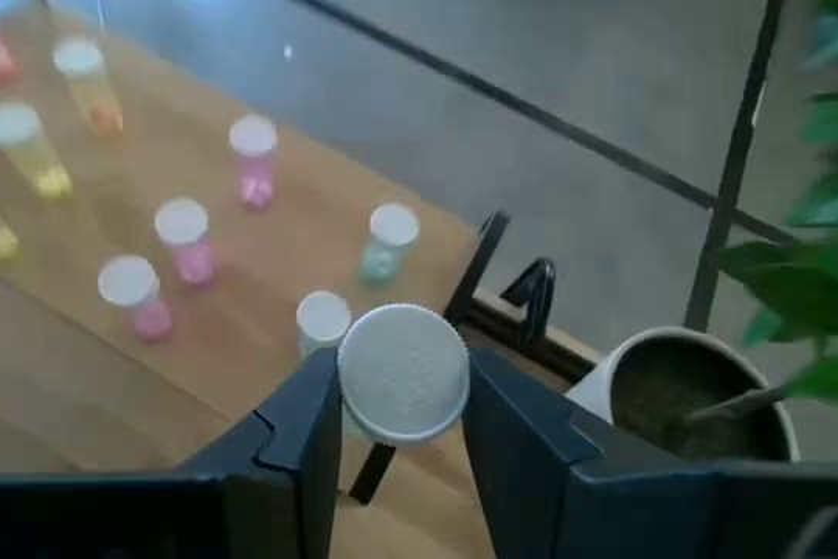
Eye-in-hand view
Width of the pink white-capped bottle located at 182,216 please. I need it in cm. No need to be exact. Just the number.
2
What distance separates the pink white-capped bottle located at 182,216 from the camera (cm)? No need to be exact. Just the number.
26
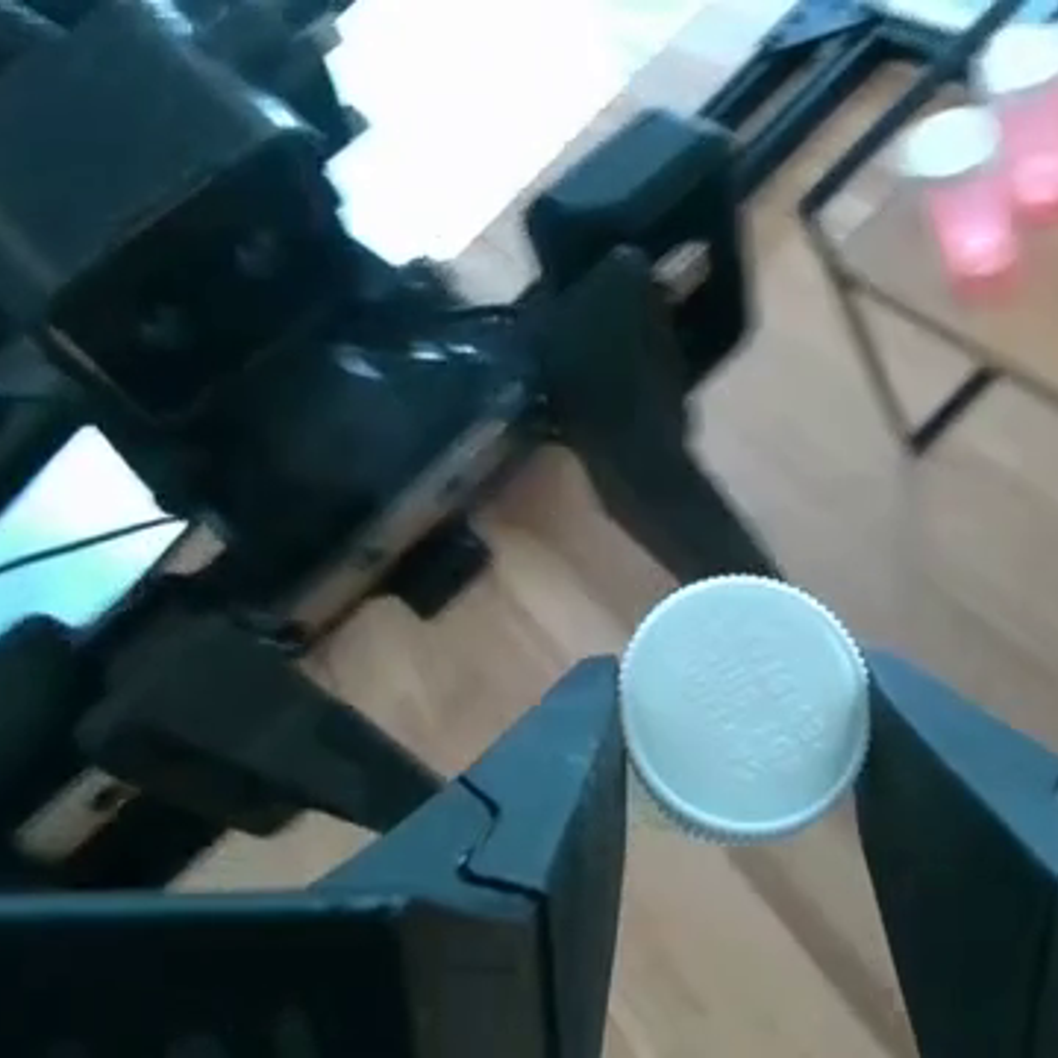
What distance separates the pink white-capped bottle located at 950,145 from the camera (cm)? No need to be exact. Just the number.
28
